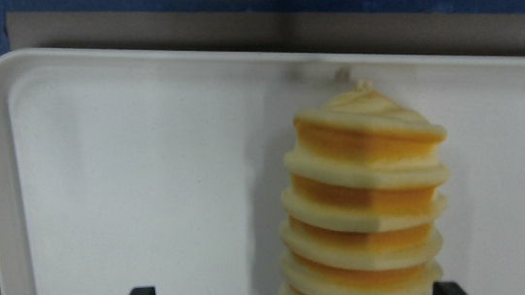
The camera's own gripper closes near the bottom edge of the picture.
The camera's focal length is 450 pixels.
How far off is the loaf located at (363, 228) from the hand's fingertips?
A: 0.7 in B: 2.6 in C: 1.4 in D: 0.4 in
C: 1.4 in

